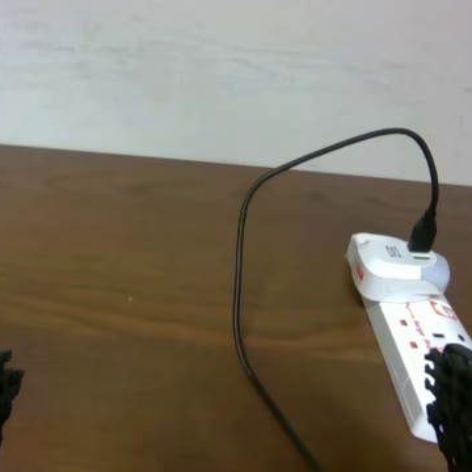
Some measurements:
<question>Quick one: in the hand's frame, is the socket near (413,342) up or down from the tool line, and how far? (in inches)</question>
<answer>down: 4.7</answer>
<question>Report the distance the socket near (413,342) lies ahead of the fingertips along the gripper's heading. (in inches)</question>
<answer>6.5</answer>
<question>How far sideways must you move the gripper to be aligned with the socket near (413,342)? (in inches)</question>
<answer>right: 5.4</answer>
